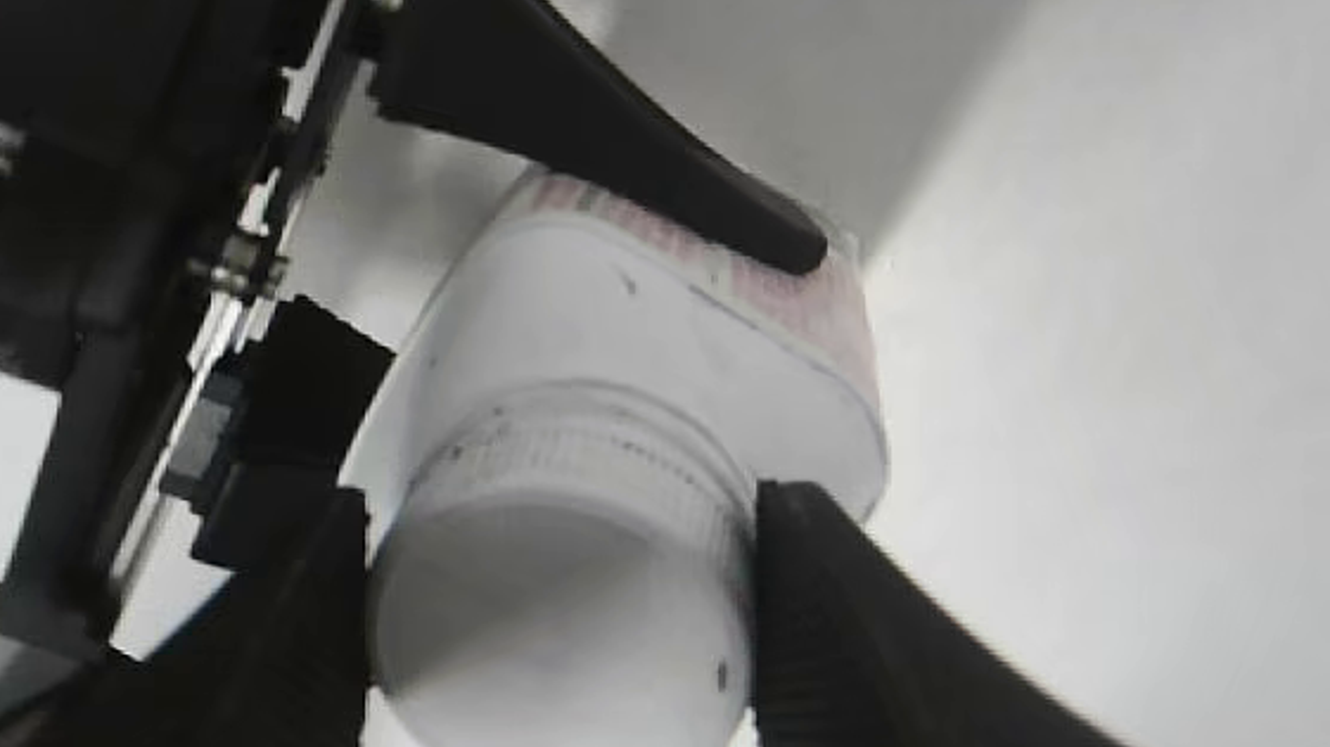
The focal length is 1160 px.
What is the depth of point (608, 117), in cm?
14.8
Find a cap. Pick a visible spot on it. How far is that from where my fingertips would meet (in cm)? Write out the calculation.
Where the fingertips would meet: at (565, 570), depth ≈ 12.1 cm
Cap: at (558, 634), depth ≈ 10.7 cm
Forward = object depth − fingertip depth = 10.7 − 12.1 = -1.4 cm
Right of the fingertips ≈ -0.1 cm
Down from the fingertips ≈ 0.3 cm
Total distance = √(forward² + right² + down²) = √((-1.4)² + (-0.1)² + 0.3²) = 1.4 cm
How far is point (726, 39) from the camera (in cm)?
21.0
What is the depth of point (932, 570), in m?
0.240
